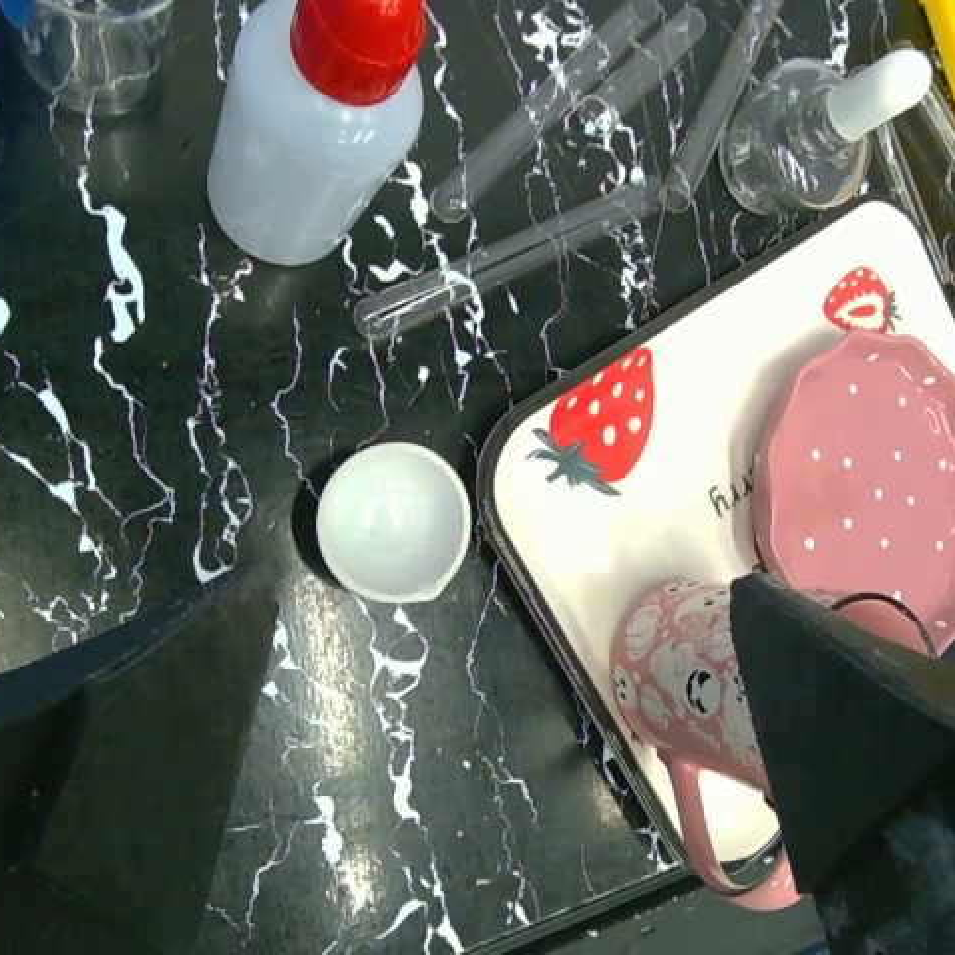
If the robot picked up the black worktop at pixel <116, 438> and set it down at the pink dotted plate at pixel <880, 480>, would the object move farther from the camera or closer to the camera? farther
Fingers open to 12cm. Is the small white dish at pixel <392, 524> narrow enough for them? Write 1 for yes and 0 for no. 1
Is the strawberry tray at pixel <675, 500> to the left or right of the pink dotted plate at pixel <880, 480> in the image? left
